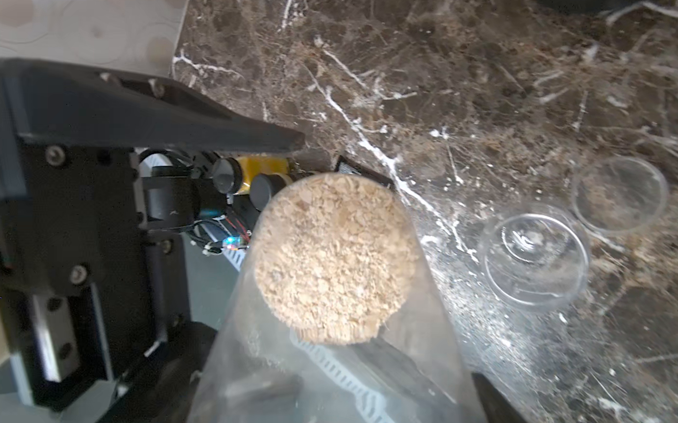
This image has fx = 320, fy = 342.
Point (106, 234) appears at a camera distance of 13.0 centimeters.
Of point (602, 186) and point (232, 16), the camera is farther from point (232, 16).
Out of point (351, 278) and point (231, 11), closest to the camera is point (351, 278).
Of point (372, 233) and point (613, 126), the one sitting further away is point (613, 126).
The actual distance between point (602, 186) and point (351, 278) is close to 29.2 centimeters.
